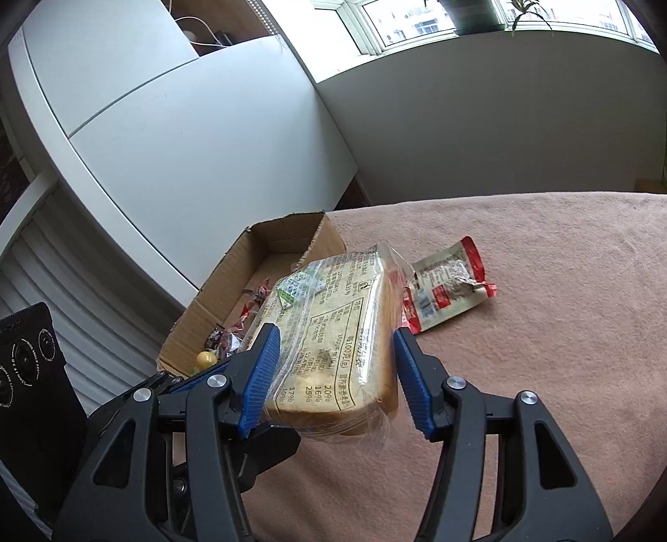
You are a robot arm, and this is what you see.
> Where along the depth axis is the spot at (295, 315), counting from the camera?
The camera is 5.4in from the spot at (295, 315).
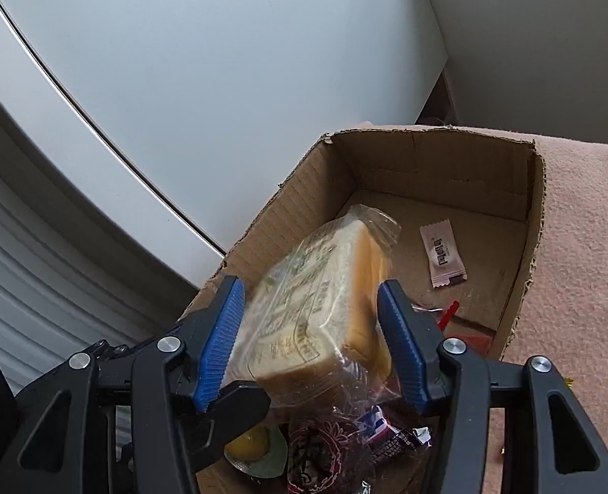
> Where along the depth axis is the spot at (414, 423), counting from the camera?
The camera is 5.2in from the spot at (414, 423).
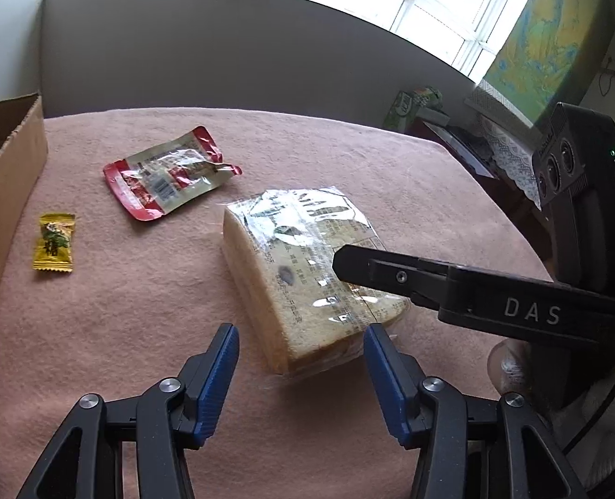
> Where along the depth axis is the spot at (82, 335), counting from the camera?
The camera is 4.3in from the spot at (82, 335).
